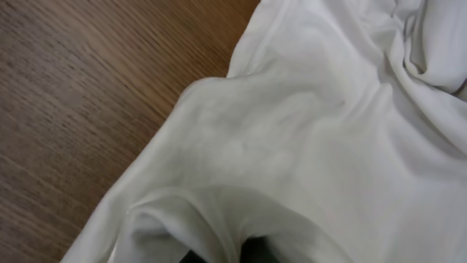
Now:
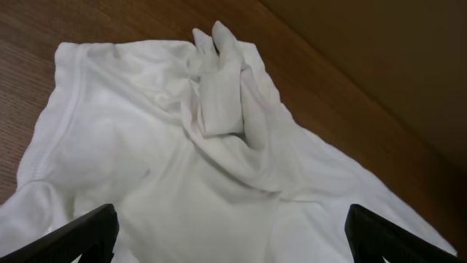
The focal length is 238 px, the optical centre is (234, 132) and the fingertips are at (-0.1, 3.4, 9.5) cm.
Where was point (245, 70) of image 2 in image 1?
out of view
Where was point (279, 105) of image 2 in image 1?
out of view
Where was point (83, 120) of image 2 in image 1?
[294, 23]
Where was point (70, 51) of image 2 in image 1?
out of view
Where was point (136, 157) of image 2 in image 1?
[334, 81]
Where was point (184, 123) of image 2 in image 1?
[394, 58]
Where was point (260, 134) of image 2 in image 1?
out of view
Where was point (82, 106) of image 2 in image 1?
[295, 7]
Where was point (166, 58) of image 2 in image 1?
out of view
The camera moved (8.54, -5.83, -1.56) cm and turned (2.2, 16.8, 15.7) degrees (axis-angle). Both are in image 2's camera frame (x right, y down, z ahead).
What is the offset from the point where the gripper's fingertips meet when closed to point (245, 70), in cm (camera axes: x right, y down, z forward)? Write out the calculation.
Match in image 1: out of view, so can't triangulate
Estimated depth ≈ 23.1 cm
Right of the camera = (x - centre x) × depth / focal length = (245 - 234) × 23.1 / 238 = 1.1 cm
Down from the camera = (y - centre y) × depth / focal length = (70 - 132) × 23.1 / 238 = -6.0 cm
From the fingertips = (right, down, depth) - fingertips = (1.1, -6.0, 23.1) - (-0.1, 3.4, 9.5) = (1.2, -9.4, 13.6) cm
Between the fingers? no
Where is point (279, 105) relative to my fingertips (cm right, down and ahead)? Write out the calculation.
Match in image 1: out of view, so can't triangulate
Estimated depth ≈ 28.5 cm
Right of the camera = (x - centre x) × depth / focal length = (279 - 234) × 28.5 / 238 = 5.4 cm
Down from the camera = (y - centre y) × depth / focal length = (105 - 132) × 28.5 / 238 = -3.2 cm
From the fingertips = (right, down, depth) - fingertips = (5.4, -3.2, 28.5) - (-0.1, 3.4, 9.5) = (5.5, -6.6, 19.0) cm
Between the fingers? no
